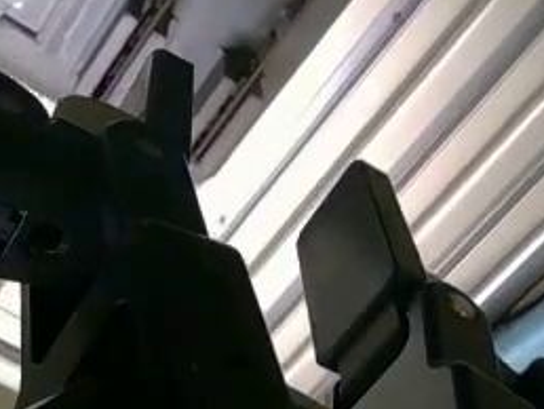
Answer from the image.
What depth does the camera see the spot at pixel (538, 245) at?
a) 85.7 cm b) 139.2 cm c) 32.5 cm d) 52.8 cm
c
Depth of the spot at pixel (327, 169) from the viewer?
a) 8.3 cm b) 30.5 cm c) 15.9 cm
b
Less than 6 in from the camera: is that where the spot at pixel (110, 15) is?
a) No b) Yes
a
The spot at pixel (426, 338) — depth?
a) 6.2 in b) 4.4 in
b
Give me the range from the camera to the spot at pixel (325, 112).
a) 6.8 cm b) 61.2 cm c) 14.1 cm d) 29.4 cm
d
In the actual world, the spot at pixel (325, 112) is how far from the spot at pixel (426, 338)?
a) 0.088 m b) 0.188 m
b
